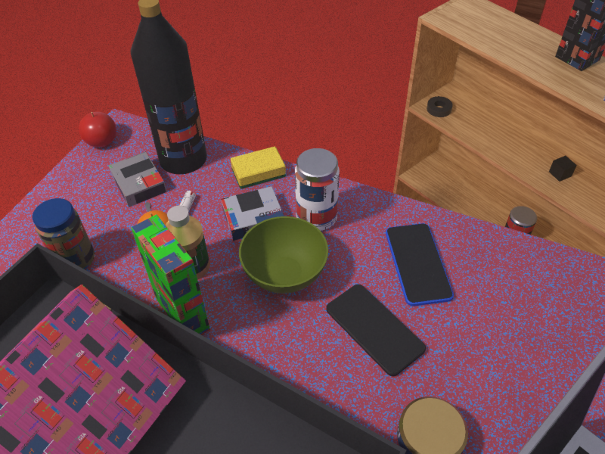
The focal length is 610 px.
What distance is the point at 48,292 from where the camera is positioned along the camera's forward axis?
936 millimetres

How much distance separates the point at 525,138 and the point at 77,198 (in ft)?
3.870

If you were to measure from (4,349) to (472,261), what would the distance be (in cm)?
71.3

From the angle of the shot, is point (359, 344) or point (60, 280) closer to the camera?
point (359, 344)

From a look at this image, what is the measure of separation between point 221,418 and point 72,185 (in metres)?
0.528

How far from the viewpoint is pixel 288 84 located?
276.2 centimetres

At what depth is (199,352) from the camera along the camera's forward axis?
0.836m

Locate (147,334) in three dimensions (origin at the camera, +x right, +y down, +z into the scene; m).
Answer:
(-0.226, 0.156, 0.886)

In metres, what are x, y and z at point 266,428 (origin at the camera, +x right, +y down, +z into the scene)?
(-0.047, 0.262, 0.793)

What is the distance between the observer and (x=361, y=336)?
2.865ft

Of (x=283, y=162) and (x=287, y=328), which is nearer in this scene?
(x=287, y=328)

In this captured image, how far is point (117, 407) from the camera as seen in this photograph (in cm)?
73.7

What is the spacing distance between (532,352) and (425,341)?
0.489 ft

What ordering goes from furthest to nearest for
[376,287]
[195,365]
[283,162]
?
[283,162] > [376,287] > [195,365]

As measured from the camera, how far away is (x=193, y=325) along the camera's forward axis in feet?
2.816

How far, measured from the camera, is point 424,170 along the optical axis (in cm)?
198.1

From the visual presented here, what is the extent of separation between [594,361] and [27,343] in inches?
24.41

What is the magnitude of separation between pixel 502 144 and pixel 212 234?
3.177ft

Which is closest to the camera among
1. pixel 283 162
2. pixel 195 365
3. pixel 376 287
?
pixel 195 365

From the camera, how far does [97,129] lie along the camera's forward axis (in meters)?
1.107

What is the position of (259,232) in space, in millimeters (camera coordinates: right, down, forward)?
(-67, 9, 958)

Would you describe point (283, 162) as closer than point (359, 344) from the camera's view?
No

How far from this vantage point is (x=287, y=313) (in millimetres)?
909
